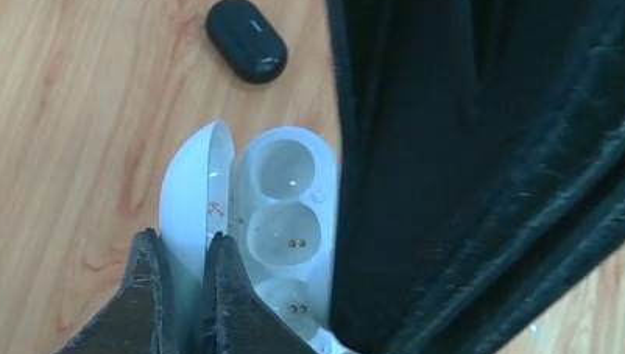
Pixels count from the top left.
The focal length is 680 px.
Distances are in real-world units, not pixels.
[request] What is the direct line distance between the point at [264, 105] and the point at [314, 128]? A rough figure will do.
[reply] 37 millimeters
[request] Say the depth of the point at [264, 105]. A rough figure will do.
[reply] 454 millimeters
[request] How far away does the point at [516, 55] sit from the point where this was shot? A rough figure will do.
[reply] 77 millimeters
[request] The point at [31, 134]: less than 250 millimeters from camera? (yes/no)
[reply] no
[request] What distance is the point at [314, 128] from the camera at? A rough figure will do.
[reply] 453 millimeters
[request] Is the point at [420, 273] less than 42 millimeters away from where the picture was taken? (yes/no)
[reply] no
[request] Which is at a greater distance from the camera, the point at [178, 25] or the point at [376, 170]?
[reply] the point at [178, 25]
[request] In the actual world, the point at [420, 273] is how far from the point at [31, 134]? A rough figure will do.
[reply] 396 millimeters
